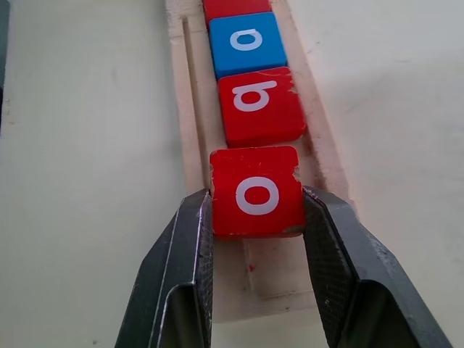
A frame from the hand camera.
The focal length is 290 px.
**Question:** i wonder if the blue block is wider than 1cm
1: No 2: Yes
**Answer:** 2

